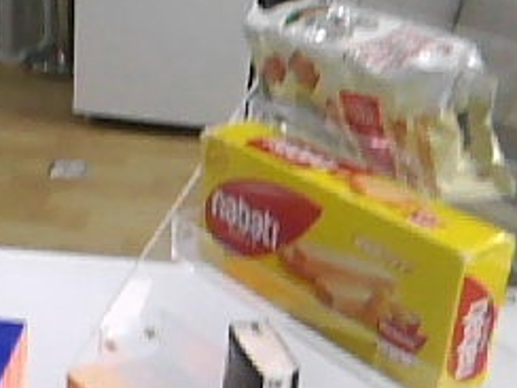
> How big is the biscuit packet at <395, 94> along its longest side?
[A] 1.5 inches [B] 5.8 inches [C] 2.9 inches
B
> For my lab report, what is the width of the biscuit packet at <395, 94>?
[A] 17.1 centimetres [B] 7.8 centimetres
B
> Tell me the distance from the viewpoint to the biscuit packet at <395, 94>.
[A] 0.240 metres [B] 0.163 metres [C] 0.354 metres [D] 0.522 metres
D
